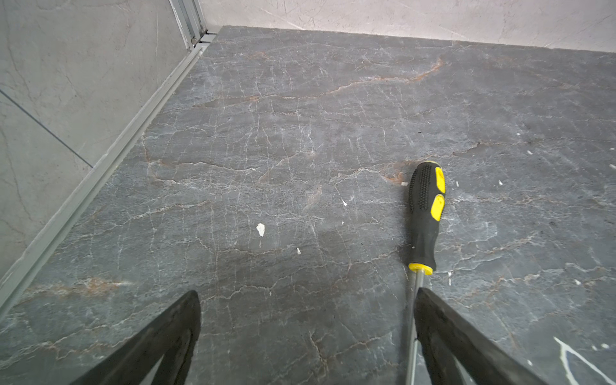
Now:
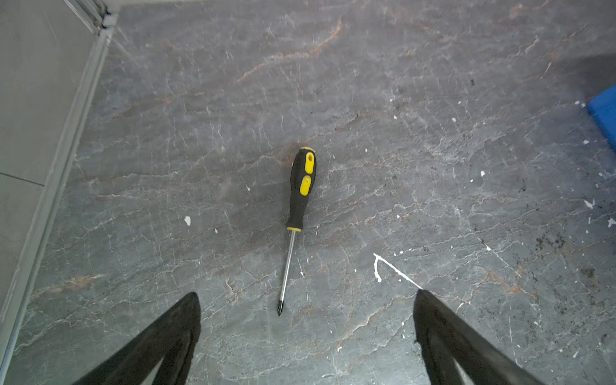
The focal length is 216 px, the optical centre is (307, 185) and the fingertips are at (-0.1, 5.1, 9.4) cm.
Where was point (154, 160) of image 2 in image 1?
[230, 152]
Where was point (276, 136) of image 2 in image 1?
[378, 150]
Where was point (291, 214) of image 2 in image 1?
[416, 245]
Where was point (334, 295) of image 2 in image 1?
out of view
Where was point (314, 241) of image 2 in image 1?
[449, 296]
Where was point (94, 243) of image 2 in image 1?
[132, 236]
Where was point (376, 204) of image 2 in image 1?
[536, 256]
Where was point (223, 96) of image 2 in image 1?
[315, 103]
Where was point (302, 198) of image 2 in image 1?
[434, 224]
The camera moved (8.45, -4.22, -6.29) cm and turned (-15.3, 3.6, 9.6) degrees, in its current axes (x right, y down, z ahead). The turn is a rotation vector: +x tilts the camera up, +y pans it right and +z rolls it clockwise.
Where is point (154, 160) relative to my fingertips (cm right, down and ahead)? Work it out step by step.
Match in image 1: (230, 152)
Lens distortion: small
Corrected for the turn = (230, 152) rotated by (15.3, -3.6, -9.6) degrees = (198, 104)
Shift in y = 104 - 160 = -56 px
Pixels from centre = 104 - 185 = -81 px
Depth = (focal length * move down - pixels from centre * move ahead) / shift = (216 * (-4.22) - (-81) * (-6.29)) / (-56) = (-911.52 - 509.49) / (-56) = -1421.01 / (-56) = 25.4 cm
Right of the camera ≈ -18.0 cm
Down from the camera ≈ -2.7 cm
Offset = (right, down, depth) - fingertips = (-18.0, -2.7, 25.4) - (-0.1, 5.1, 9.4) = (-17.9, -7.8, 16.0) cm
Between the fingers? no
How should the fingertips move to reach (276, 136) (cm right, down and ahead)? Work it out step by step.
Match in image 1: (378, 150)
Lens distortion: small
Corrected for the turn = (378, 150) rotated by (15.3, -3.6, -9.6) degrees = (357, 77)
Shift in x = 357 - 276 = 81 px
Pixels from centre = 357 - 307 = 50 px
Depth = (focal length * move right - pixels from centre * move ahead) / shift = (216 * 8.45 - 50 * (-6.29)) / 81 = (1825.2 - (-314.5)) / 81 = 2139.7 / 81 = 26.4 cm
Right of the camera ≈ -3.8 cm
Down from the camera ≈ -5.5 cm
Offset = (right, down, depth) - fingertips = (-3.8, -5.5, 26.4) - (-0.1, 5.1, 9.4) = (-3.7, -10.6, 17.0) cm
Between the fingers? no
